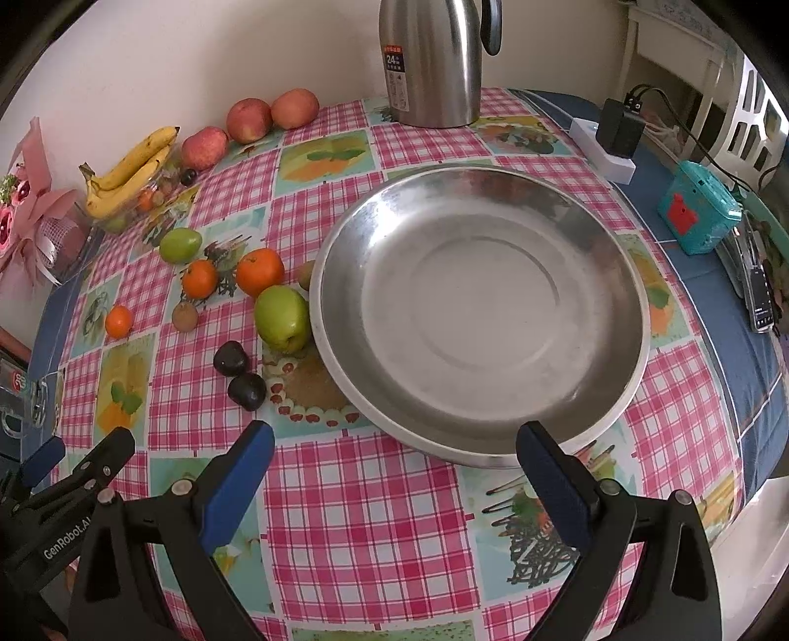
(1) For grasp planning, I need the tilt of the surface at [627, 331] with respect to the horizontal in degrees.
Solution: 60
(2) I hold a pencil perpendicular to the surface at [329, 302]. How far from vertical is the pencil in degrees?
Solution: 58
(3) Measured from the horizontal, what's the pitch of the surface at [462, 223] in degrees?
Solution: 7
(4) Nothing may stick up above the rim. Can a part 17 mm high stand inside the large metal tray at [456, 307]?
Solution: Yes
